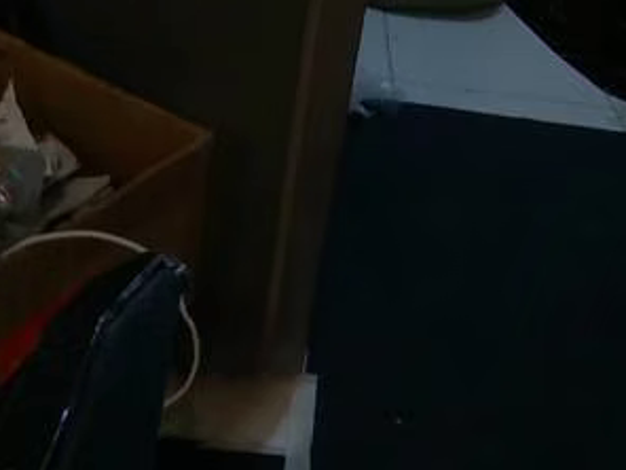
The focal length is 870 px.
> Judging by depth only, is pixel (x=98, y=432) nearer to the viewer than pixel (x=49, y=11)?
yep
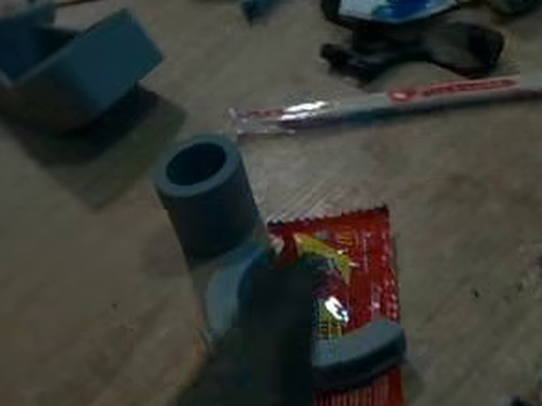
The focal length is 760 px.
> Judging by depth only, is pixel (x=437, y=19) nearer to the viewer than pixel (x=147, y=254)?
nope
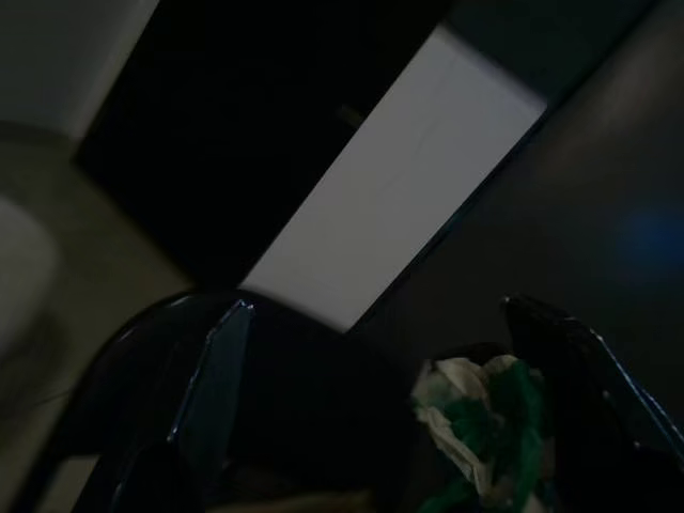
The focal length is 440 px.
> Judging by depth only, is pixel (x=508, y=426) nearer to the viewer than pixel (x=378, y=291)?
yep
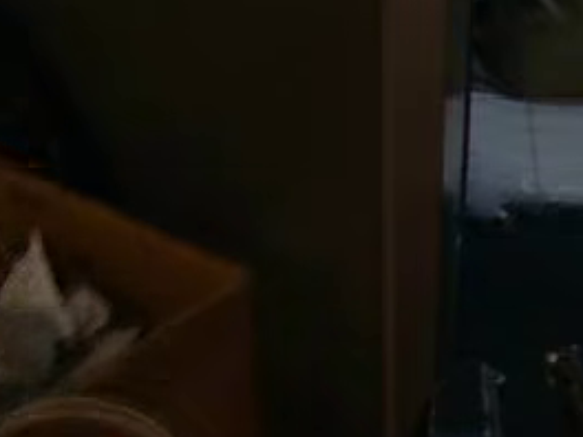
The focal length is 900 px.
> Judging by depth only, is pixel (x=186, y=418) nearer to the viewer than pixel (x=427, y=345)?
yep
